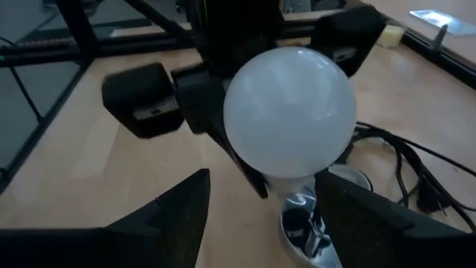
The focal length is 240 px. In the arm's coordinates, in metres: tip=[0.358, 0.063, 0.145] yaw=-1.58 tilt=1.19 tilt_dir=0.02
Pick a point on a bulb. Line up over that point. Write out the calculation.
Bulb: at (290, 105)
Spot straight below the gripper: (262, 176)
Gap right in the picture ≈ 0.011 m
Gap up in the picture ≈ 0.006 m
Picture right, in the arm's axes = (cos(yaw), sin(yaw)) = (cos(-1.58), sin(-1.58)) = (-0.009, -1.000)
Picture up, in the arm's axes = (-sin(yaw), cos(yaw)) = (1.000, -0.009)
Move = gap right × picture right + gap up × picture up = 0.011 × (-0.009, -1.000) + 0.006 × (1.000, -0.009) = (0.006, -0.011) m
Target = tip + move = (0.358, 0.063) + (0.006, -0.011) = (0.364, 0.052) m
Length of the move = √(0.006² + (-0.011)²) = 0.013 m
Lined up already (within 0.02 m)? 0.013 < 0.02, so yes
